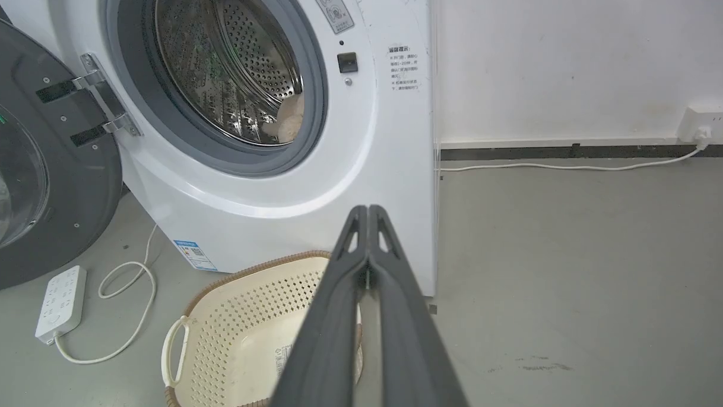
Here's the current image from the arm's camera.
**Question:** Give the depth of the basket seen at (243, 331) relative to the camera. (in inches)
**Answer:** Estimated at 23.8 inches.

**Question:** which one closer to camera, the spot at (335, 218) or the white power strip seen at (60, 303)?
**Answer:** The nearer one is the spot at (335, 218).

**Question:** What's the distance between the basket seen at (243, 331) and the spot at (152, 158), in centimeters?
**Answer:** I get 38.5 centimeters.

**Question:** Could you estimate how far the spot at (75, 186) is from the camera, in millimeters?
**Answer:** About 458 millimeters.

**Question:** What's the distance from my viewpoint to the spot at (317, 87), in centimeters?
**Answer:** 36.5 centimeters or so.

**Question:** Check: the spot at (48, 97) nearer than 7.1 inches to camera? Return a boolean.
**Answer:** false

